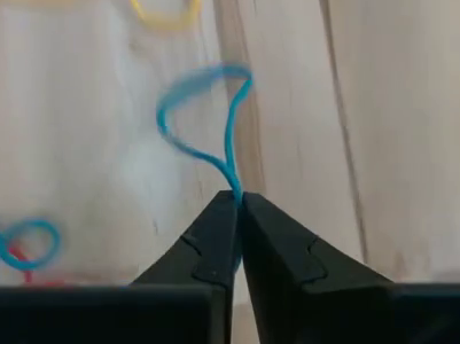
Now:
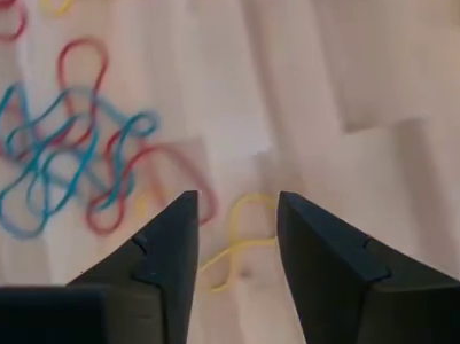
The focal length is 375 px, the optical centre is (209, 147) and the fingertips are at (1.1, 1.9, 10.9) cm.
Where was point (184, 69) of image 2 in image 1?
[113, 152]
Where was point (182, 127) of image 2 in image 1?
[105, 251]
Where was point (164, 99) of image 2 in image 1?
[75, 197]
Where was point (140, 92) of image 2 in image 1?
[33, 182]
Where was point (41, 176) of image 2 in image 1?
out of view
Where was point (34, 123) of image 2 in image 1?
out of view
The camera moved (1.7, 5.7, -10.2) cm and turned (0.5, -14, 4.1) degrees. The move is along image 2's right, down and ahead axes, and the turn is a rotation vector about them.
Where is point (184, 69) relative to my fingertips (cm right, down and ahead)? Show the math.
Match in image 1: (113, 152)
Lens distortion: small
Corrected for the turn = (113, 152) rotated by (-0.5, 14, -4.1) degrees = (207, 158)
Parallax in y = 158 - 69 = 89 px
Pixels from centre = 158 - 147 = 11 px
Depth = (focal length * move down - pixels from centre * move ahead) / parallax = (375 * 5.7 - 11 * (-10.2)) / 89 = (2137.5 - (-112.2)) / 89 = 2249.7 / 89 = 25.3 cm
Right of the camera = (x - centre x) * depth / focal length = (184 - 209) * 25.3 / 375 = -1.7 cm
Down from the camera = (y - centre y) * depth / focal length = (69 - 147) * 25.3 / 375 = -5.3 cm
Offset = (right, down, depth) - fingertips = (-1.7, -5.3, 25.3) - (1.1, 1.9, 10.9) = (-2.8, -7.2, 14.4) cm
Would closing now pinch that exact spot? no
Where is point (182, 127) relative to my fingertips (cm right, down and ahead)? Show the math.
Match in image 1: (105, 251)
Lens distortion: small
Corrected for the turn = (105, 251) rotated by (-0.5, 14, -4.1) degrees = (206, 255)
Parallax in y = 255 - 127 = 128 px
Pixels from centre = 255 - 147 = 108 px
Depth = (focal length * move down - pixels from centre * move ahead) / parallax = (375 * 5.7 - 108 * (-10.2)) / 128 = (2137.5 - (-1101.6)) / 128 = 3239.1 / 128 = 25.3 cm
Right of the camera = (x - centre x) * depth / focal length = (182 - 209) * 25.3 / 375 = -1.8 cm
Down from the camera = (y - centre y) * depth / focal length = (127 - 147) * 25.3 / 375 = -1.3 cm
Offset = (right, down, depth) - fingertips = (-1.8, -1.3, 25.3) - (1.1, 1.9, 10.9) = (-2.9, -3.2, 14.4) cm
Would closing now pinch that exact spot? no
